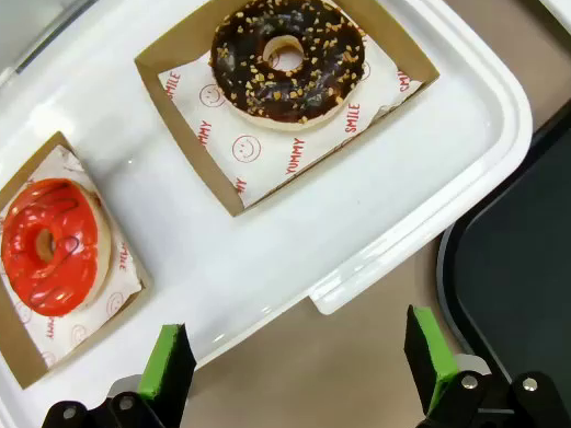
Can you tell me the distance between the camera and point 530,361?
215 millimetres

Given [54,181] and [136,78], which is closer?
[54,181]

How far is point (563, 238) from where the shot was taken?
22.0 cm

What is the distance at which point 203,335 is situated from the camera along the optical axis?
23.8 centimetres

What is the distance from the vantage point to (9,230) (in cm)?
23.3

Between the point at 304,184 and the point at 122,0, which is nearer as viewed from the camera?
the point at 304,184

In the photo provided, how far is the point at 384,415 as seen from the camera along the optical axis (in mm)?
226

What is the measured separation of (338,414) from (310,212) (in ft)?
0.427

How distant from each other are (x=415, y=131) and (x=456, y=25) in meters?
0.077

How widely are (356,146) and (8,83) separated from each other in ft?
0.982

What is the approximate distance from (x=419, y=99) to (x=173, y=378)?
0.696 ft

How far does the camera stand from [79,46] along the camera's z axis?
0.281 metres

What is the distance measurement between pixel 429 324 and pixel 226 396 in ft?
0.557

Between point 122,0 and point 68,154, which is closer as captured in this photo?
point 68,154

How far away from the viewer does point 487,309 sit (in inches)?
8.82

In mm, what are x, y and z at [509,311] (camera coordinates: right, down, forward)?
(143, 63, 222)

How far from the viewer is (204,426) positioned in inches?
9.48

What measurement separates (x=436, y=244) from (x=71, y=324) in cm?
25.6

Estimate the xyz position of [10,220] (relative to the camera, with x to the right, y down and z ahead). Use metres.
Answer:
(-0.194, 0.006, 0.234)

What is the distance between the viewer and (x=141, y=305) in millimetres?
250

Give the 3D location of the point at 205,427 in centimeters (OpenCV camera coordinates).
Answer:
(-5.3, 14.6, 24.1)
